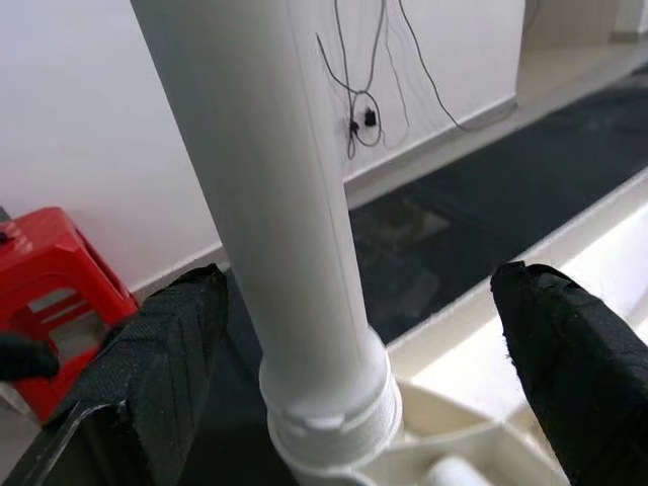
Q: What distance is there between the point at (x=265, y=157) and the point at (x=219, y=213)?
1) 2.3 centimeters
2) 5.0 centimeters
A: 1) 2.3 centimeters
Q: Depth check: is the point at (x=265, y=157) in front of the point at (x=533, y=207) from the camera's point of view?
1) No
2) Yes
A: 2) Yes
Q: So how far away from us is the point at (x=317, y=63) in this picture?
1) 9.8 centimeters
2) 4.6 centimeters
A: 1) 9.8 centimeters
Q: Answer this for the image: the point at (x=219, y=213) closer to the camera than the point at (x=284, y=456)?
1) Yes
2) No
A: 1) Yes
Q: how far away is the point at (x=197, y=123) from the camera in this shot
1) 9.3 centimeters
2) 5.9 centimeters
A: 1) 9.3 centimeters
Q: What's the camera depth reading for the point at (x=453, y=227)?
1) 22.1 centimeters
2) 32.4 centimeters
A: 2) 32.4 centimeters
